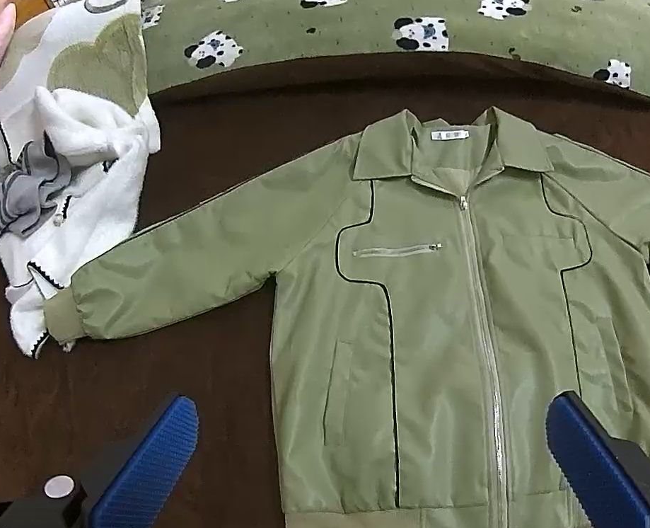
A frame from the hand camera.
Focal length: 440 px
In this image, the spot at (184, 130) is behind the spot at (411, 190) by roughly 16 centimetres.
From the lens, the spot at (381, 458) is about 45 centimetres away.
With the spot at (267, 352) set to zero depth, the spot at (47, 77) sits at 15 centimetres.
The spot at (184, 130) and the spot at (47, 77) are 35 centimetres apart.
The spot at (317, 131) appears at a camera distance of 75 centimetres.
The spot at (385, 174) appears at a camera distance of 66 centimetres.
